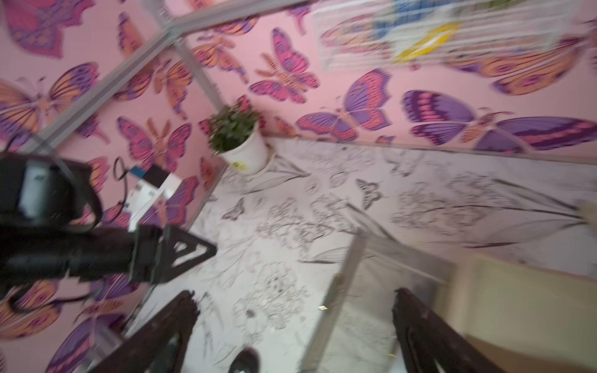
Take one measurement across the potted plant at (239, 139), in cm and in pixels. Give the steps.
Physical size ≈ 15.5 cm
Edge pixels: (210, 146), (261, 134)
Size in pixels = √((261 − 210)² + (146 − 134)²) = 52 px
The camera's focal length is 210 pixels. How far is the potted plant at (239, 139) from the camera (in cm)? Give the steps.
Depth = focal length × physical size ÷ size in pixels = 210 × 15.5 ÷ 52 = 62.6 cm
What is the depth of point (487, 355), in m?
0.190
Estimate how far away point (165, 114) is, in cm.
65.2
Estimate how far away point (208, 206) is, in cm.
72.5
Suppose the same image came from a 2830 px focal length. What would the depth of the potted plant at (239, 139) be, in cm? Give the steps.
Depth = focal length × physical size ÷ size in pixels = 2830 × 15.5 ÷ 52 = 843.6 cm
